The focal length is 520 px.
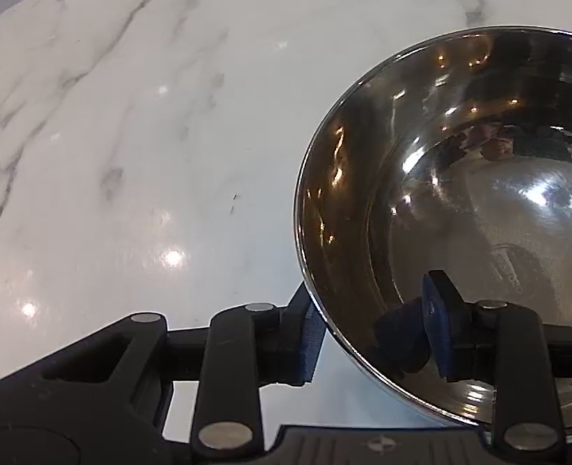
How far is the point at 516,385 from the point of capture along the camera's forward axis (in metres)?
0.07

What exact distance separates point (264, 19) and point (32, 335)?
8.82 inches

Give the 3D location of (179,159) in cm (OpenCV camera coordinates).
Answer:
(-5.5, -3.6, 26.0)

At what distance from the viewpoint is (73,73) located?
1.074ft

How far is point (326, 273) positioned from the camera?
13.6 centimetres

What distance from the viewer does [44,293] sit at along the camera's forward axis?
24.2cm

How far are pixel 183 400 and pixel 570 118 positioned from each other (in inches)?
6.82

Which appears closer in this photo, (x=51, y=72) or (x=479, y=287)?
(x=479, y=287)

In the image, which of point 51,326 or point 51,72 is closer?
point 51,326

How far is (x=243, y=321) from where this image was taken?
0.10 metres

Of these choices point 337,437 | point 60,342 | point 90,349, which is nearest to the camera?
point 337,437

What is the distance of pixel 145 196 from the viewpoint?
254 mm

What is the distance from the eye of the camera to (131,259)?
23.8 centimetres

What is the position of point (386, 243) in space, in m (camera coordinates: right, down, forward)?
(0.031, 0.004, 0.158)

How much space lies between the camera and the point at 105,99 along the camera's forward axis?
0.30 metres

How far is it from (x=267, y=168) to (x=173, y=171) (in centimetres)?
5.1

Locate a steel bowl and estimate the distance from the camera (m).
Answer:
(544, 199), 0.155 m

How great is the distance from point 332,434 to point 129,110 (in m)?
0.26

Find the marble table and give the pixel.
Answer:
(159,117)
